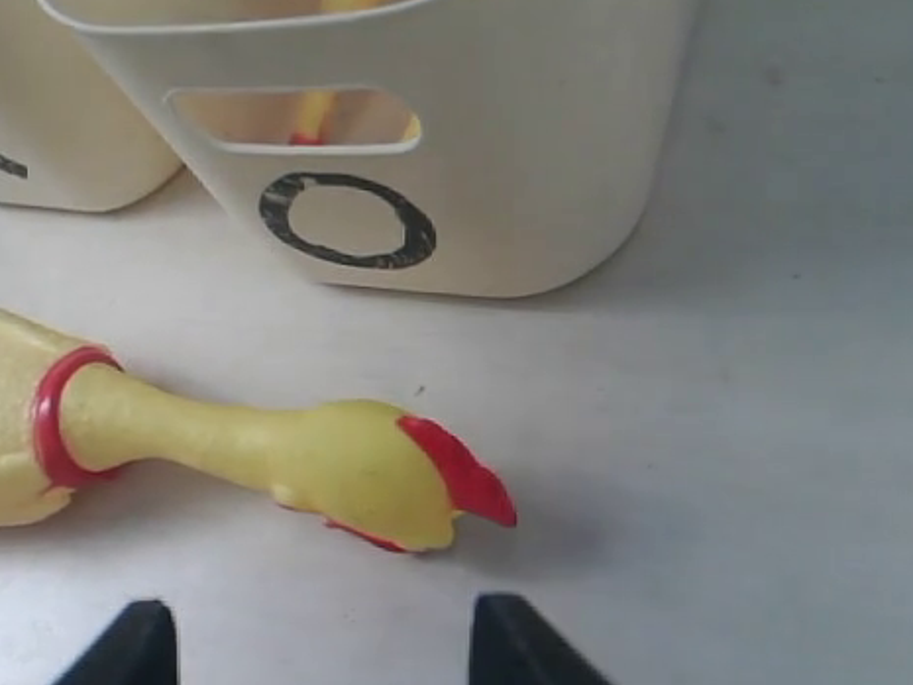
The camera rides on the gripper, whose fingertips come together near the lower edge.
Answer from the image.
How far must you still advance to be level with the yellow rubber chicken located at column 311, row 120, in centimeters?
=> 29.2 cm
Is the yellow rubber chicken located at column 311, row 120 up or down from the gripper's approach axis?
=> up
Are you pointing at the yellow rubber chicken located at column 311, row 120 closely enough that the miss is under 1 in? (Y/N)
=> N
